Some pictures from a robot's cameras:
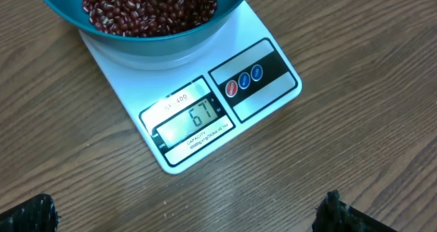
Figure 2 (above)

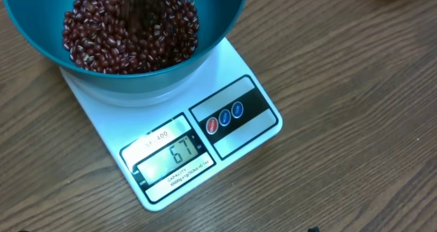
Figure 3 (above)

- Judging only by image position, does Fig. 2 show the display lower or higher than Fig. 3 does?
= higher
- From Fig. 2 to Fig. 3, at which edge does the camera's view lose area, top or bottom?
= bottom
